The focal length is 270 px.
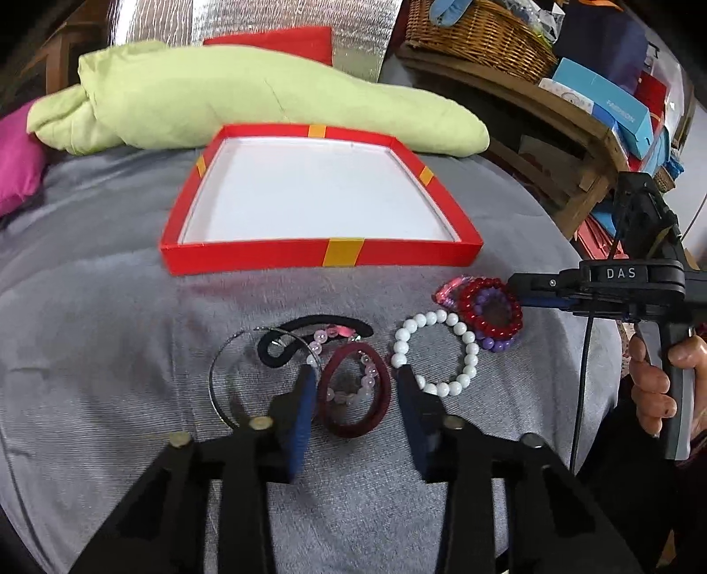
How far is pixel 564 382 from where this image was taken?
189 mm

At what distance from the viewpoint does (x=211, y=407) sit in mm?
128

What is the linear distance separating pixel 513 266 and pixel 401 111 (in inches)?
11.60

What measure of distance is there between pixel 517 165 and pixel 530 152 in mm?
100

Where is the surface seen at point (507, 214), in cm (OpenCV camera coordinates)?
(24.1, -13.9, 35.9)

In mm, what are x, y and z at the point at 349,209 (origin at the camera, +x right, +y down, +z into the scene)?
(-3, -90, 252)

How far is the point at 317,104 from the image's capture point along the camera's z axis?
0.306 metres

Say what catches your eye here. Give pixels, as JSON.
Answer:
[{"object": "grey bedspread", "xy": [111, 309]}]

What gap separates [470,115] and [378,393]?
528mm

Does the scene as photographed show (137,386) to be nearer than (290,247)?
Yes

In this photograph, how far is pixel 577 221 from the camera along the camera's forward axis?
0.504 m

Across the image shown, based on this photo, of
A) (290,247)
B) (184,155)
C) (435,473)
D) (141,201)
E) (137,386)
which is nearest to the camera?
(435,473)

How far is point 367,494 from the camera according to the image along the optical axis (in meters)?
0.119

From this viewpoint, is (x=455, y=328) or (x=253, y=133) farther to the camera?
(x=253, y=133)

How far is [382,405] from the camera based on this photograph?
0.148 metres

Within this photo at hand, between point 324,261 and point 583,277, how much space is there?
0.197 meters

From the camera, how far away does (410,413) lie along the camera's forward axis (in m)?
0.092

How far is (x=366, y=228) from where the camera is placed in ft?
0.786
